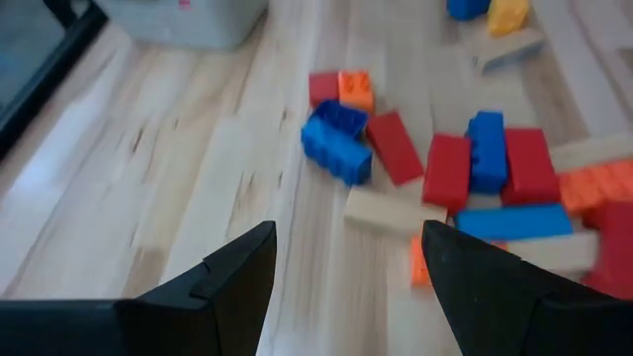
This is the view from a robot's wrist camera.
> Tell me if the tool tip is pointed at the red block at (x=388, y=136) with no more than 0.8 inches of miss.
No
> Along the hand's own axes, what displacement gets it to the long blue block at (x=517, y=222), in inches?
Measured from the fingertips in the gripper's frame, the long blue block at (x=517, y=222) lies 5.2 inches right, 2.0 inches down and 4.3 inches forward.
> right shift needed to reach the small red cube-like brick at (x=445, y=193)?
Yes
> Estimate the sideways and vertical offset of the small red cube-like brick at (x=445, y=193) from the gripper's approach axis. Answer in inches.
It's 3.2 inches right and 1.3 inches down in the gripper's frame.
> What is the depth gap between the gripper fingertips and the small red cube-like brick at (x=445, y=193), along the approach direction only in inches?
4.7 inches or so.
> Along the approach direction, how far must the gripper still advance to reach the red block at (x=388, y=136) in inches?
That'd be 7.1 inches.
